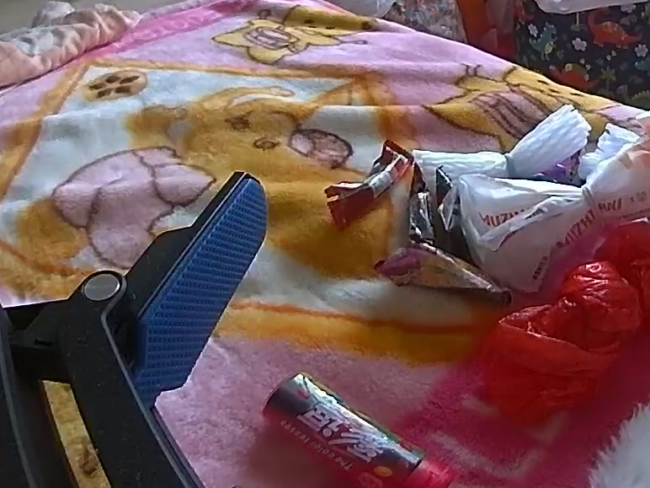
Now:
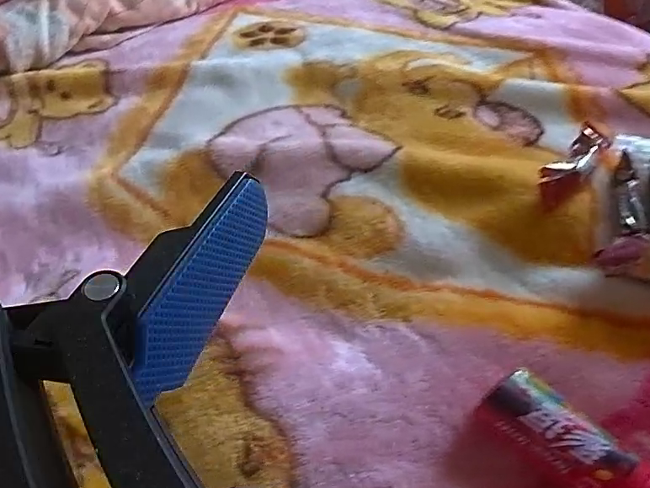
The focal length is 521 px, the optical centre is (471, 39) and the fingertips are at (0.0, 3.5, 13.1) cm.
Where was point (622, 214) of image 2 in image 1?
[411, 225]
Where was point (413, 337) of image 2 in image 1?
[219, 350]
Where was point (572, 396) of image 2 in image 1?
[361, 399]
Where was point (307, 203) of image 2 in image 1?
[135, 237]
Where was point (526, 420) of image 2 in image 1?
[305, 419]
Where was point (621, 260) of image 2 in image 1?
[404, 269]
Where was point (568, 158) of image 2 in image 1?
[367, 176]
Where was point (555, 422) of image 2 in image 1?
[331, 421]
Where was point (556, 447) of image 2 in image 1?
[334, 445]
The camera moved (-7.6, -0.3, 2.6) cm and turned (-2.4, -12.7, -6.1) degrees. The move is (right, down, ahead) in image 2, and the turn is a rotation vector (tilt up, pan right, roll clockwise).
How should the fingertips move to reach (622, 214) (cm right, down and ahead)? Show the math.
In image 1: (411, 225)
Lens distortion: too large to triangulate
Depth by eye ≈ 31.1 cm
Right of the camera ≈ 9.7 cm
Down from the camera ≈ 11.3 cm
Offset = (right, down, depth) - fingertips = (9.7, 11.3, 31.1) - (0.0, 3.5, 13.1) = (9.7, 7.8, 18.0) cm
Between the fingers? no
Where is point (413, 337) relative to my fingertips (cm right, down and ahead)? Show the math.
In image 1: (219, 350)
Lens distortion: too large to triangulate
Depth by eye ≈ 24.2 cm
Right of the camera ≈ -3.1 cm
Down from the camera ≈ 15.8 cm
Offset = (right, down, depth) - fingertips = (-3.1, 15.8, 24.2) - (0.0, 3.5, 13.1) = (-3.1, 12.3, 11.1) cm
Between the fingers? no
